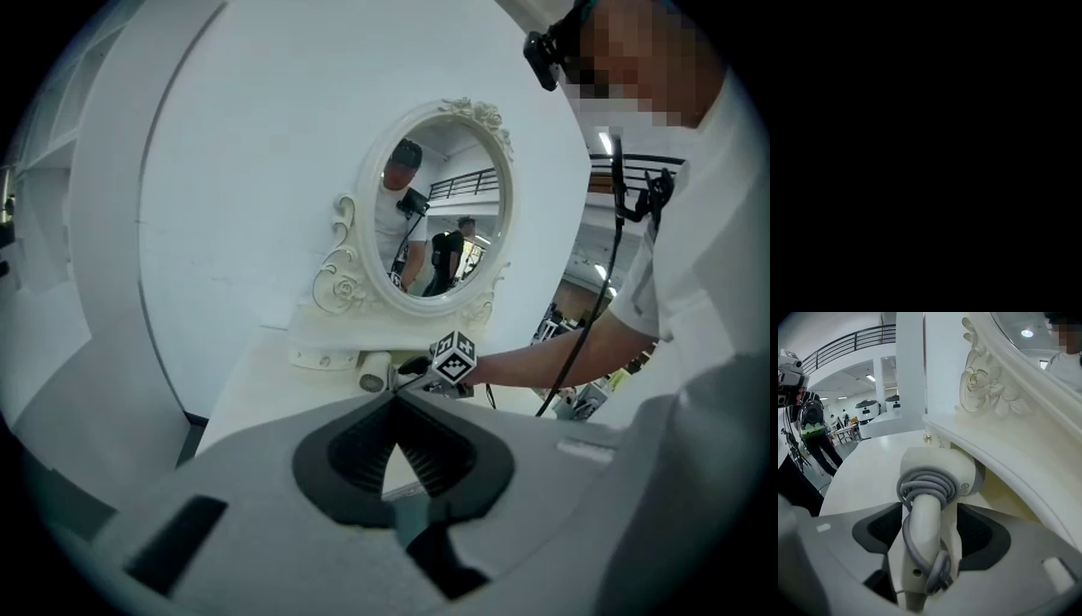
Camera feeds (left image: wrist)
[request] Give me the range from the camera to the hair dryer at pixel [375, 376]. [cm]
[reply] 39.4 centimetres.
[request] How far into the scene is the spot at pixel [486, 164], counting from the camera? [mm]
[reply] 473 millimetres or so.
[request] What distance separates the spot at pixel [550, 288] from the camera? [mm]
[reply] Estimated at 814 millimetres.
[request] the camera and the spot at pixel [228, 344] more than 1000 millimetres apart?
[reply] no
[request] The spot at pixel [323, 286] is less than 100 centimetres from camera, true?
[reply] yes
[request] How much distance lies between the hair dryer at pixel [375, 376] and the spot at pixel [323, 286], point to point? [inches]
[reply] That's roughly 10.4 inches.
